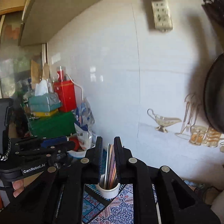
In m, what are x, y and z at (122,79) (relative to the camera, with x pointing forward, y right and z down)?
(0.418, 0.041, -0.132)

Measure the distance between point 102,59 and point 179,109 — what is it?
0.378 metres

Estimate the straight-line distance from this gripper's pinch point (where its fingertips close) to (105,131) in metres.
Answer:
0.469

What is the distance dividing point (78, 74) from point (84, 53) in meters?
0.142

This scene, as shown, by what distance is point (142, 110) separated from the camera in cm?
40.3

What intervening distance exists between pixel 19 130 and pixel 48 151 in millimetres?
624

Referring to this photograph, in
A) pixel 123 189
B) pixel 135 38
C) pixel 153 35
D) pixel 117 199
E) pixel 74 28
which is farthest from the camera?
pixel 74 28

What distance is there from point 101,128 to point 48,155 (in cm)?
48.4

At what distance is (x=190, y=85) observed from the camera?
0.257 m

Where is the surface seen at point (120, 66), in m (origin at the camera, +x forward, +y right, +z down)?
(0.398, 0.037, -0.184)

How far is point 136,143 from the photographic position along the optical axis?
0.471 m

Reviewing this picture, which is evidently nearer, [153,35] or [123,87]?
[153,35]

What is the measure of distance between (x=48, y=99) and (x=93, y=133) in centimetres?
33.2

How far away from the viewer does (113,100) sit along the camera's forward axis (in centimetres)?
48.3

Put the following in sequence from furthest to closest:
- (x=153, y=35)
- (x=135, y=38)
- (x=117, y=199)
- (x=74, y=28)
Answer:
(x=74, y=28) → (x=117, y=199) → (x=135, y=38) → (x=153, y=35)

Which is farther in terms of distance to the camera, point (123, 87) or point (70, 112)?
point (70, 112)

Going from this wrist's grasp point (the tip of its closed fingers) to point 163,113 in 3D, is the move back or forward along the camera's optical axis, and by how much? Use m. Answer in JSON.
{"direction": "forward", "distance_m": 0.222}

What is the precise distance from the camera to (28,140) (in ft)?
0.519

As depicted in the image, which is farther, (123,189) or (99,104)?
(99,104)

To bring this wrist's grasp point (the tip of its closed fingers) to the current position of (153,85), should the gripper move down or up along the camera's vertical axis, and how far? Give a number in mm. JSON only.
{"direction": "up", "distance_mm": 131}

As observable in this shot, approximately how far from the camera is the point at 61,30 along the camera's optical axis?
22.10 inches

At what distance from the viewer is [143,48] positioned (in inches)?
12.33

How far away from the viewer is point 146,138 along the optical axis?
429 mm

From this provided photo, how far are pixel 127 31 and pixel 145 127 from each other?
0.392 m

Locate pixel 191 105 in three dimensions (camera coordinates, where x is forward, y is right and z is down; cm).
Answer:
(27.4, 25.5, -2.2)

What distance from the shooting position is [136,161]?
3.03 inches

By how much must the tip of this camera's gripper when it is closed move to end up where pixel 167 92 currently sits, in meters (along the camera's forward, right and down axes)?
(0.188, 0.192, -0.103)
